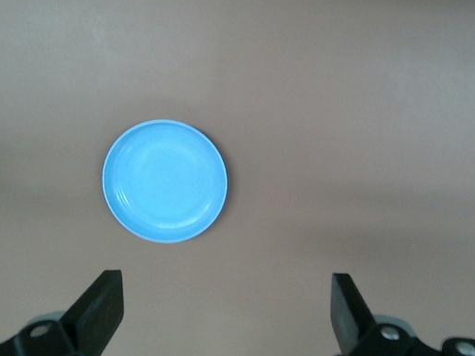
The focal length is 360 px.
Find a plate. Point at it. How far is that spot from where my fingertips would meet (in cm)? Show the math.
Where the fingertips would meet: pixel (230, 279), depth ~ 16.4 cm
Plate: pixel (164, 172), depth ~ 57.4 cm
Forward = object depth - fingertip depth = 57.4 - 16.4 = 41.0 cm
Right of the fingertips ~ -13.3 cm
Down from the fingertips ~ -2.4 cm
Total distance = sqrt(forward**2 + right**2 + down**2) = sqrt(41.0**2 + (-13.3)**2 + (-2.4)**2) = 43.2 cm
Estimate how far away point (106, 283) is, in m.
0.134
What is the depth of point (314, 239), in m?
0.593
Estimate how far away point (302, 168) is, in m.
0.578
